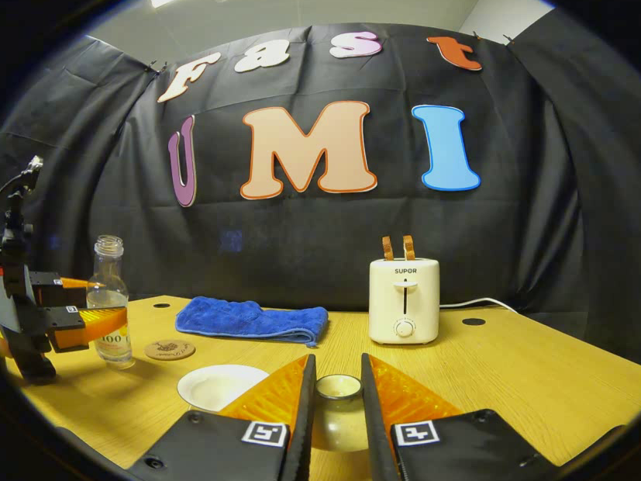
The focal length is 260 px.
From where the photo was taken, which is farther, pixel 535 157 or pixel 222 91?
pixel 222 91

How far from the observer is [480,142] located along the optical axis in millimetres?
549

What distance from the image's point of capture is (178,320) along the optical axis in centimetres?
47.5

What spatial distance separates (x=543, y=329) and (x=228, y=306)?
73.7cm

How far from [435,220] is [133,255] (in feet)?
3.466

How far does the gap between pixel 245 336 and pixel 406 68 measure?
984 millimetres

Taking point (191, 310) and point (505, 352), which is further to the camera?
point (191, 310)

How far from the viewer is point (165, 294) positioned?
30.44 inches

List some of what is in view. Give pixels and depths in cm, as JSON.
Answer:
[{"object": "round coaster", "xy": [170, 349], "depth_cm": 33.8}, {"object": "teacup lid", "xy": [338, 414], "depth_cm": 9.5}, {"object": "open teacup", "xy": [221, 385], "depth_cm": 18.2}]

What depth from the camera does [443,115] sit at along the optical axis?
0.579m

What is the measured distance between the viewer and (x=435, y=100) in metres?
0.590

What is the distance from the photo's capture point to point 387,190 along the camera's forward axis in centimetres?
63.0

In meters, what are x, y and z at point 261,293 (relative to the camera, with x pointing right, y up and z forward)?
(-0.182, -0.182, 0.729)

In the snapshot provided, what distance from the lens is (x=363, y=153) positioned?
0.638 metres

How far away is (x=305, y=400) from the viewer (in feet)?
0.291

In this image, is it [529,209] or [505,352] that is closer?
[505,352]

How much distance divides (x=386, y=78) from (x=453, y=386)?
89.9cm

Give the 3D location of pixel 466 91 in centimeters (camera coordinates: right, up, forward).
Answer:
(45.2, 55.6, 56.5)
